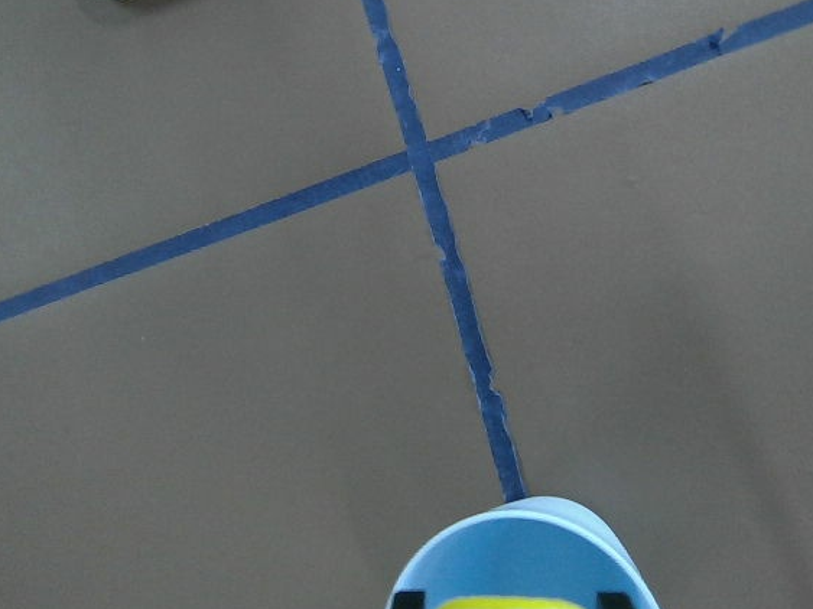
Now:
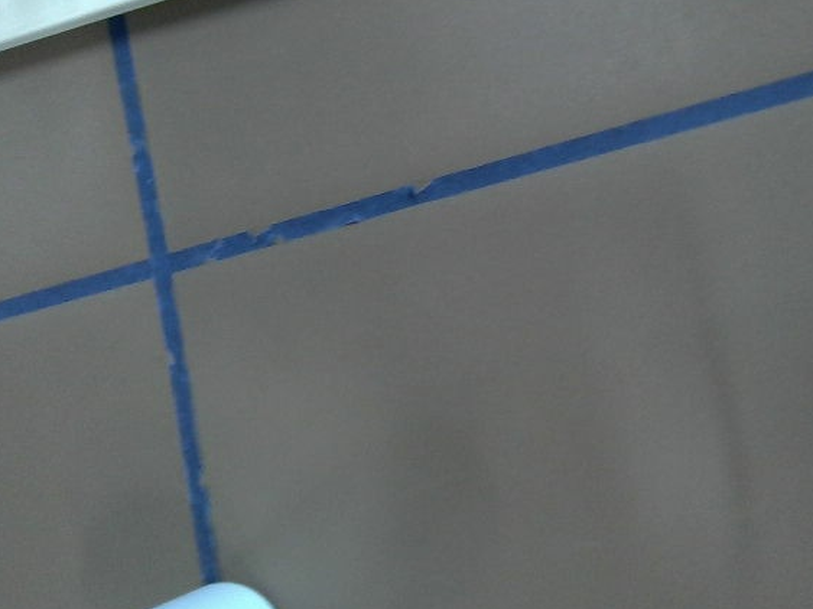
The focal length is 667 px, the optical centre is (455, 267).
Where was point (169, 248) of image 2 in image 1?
[429, 137]
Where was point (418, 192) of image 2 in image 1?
[721, 42]
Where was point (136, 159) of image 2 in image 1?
[381, 49]
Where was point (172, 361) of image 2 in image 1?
[443, 256]
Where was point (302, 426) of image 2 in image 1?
[609, 311]
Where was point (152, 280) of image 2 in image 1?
[411, 172]
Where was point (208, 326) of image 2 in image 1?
[483, 215]
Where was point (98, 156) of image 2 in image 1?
[338, 51]
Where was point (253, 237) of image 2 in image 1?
[527, 113]
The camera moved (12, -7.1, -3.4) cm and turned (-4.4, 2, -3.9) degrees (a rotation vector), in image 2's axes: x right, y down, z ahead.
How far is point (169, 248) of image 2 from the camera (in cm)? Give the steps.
Match in image 1: (429, 137)
Lens distortion: small
With the camera's turn undone = (429, 137) rotated by (4.4, -2, 3.9) degrees = (416, 80)
Shift in x = 416 - 169 = 247 px
Pixels from centre = 416 - 455 = -39 px
Depth = (focal length * move right - pixels from centre * move ahead) / shift = (667 * 12 - (-39) * (-3.4)) / 247 = (8004 - 132.6) / 247 = 7871.4 / 247 = 31.9 cm
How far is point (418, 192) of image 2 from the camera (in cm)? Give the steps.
Match in image 1: (721, 42)
Lens distortion: small
With the camera's turn undone = (721, 42) rotated by (4.4, -2, 3.9) degrees = (718, 5)
Shift in x = 718 - 418 = 300 px
Pixels from centre = 718 - 455 = 263 px
Depth = (focal length * move right - pixels from centre * move ahead) / shift = (667 * 12 - 263 * (-3.4)) / 300 = (8004 - (-894.2)) / 300 = 8898.2 / 300 = 29.7 cm
